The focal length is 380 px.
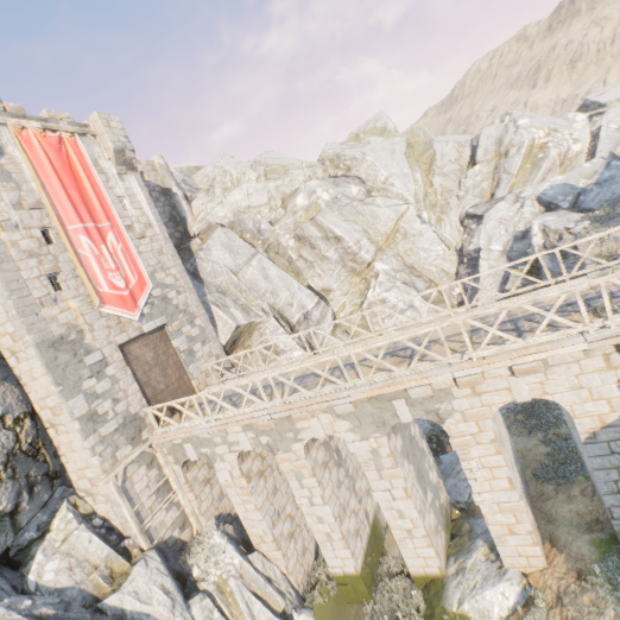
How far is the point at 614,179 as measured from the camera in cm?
2200

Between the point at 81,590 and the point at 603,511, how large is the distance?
53.0 feet

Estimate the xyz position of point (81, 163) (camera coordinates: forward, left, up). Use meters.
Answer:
(16.51, 10.45, 6.72)

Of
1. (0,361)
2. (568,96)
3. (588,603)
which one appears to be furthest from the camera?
(568,96)

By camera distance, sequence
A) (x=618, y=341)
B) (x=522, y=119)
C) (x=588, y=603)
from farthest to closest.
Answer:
(x=522, y=119), (x=588, y=603), (x=618, y=341)

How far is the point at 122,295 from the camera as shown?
639 inches

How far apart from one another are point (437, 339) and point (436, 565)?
24.1ft

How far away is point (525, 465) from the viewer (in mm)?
15616

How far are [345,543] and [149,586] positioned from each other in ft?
22.2

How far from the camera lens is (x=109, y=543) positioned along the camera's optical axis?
44.1ft

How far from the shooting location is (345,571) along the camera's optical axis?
14.3 meters

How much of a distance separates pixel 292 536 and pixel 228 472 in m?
4.22

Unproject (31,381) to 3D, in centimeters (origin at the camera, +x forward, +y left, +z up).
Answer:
(1332, 1016, -259)

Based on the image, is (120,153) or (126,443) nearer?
(126,443)

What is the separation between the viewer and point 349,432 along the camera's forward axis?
40.7 ft

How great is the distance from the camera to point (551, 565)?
38.0 feet

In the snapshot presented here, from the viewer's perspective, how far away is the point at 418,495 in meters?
13.1

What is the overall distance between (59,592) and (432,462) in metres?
13.6

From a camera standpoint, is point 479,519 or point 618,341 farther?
point 479,519

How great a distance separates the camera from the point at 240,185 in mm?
28168

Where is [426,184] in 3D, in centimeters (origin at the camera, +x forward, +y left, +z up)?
(2983, -899, 981)

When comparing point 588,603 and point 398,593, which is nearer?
point 588,603

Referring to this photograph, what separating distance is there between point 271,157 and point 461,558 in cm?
3186
